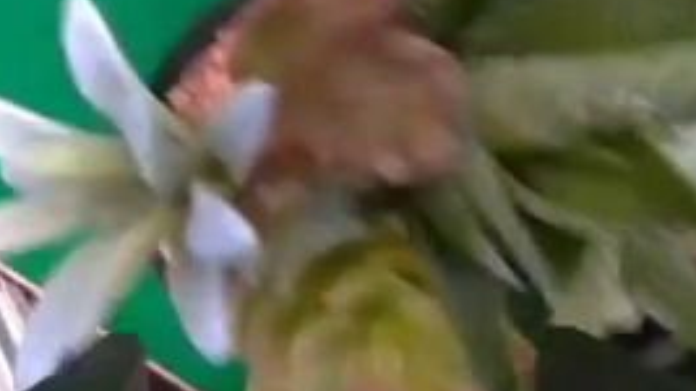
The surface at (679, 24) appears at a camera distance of 5.6 in.
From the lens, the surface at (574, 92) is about 5.5 in away.
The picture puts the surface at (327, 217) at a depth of 5.5 in.
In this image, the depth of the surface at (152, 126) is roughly 5.0 in.
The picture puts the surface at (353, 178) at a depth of 5.4 in.
